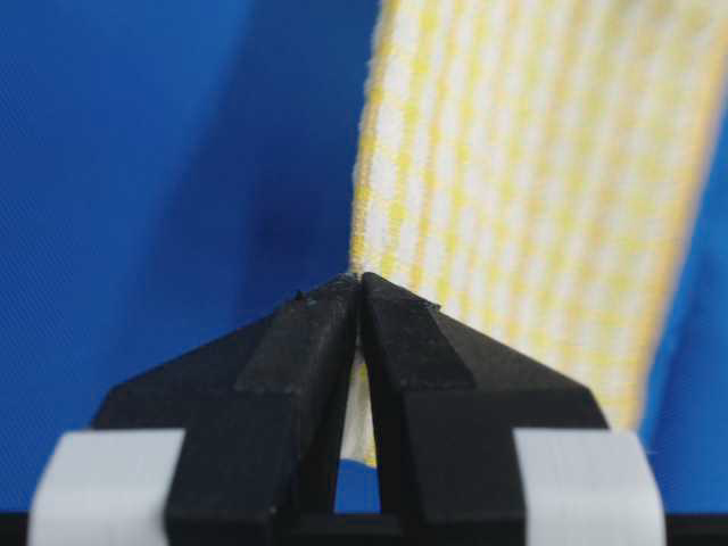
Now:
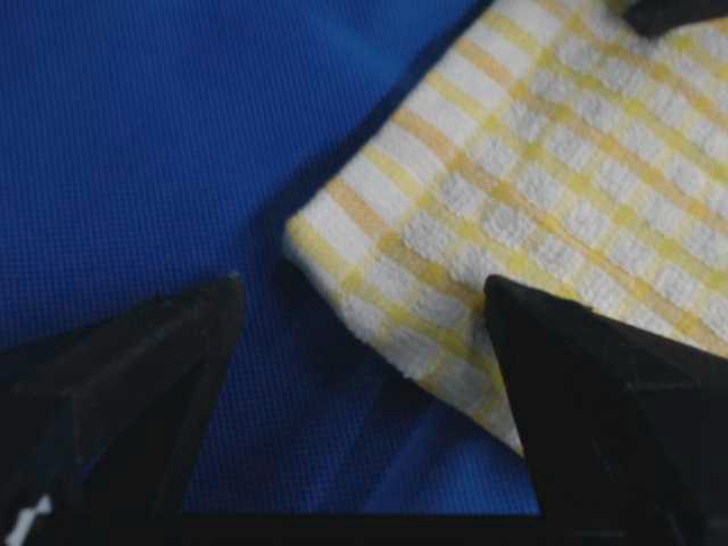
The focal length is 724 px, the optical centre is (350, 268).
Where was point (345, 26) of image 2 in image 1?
out of view
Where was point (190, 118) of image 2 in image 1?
out of view
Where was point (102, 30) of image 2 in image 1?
out of view
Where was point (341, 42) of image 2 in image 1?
out of view
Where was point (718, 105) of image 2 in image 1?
out of view
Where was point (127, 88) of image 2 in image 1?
out of view
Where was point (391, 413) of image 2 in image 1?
out of view
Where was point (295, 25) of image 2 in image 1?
out of view
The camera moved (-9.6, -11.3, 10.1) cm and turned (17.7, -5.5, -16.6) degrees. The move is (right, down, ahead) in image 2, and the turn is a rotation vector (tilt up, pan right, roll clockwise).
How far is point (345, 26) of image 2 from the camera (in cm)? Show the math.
Match in image 1: out of view, so can't triangulate
Estimated depth ≈ 18.8 cm
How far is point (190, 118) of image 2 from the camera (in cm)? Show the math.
Match in image 1: out of view, so can't triangulate
Estimated depth ≈ 17.6 cm
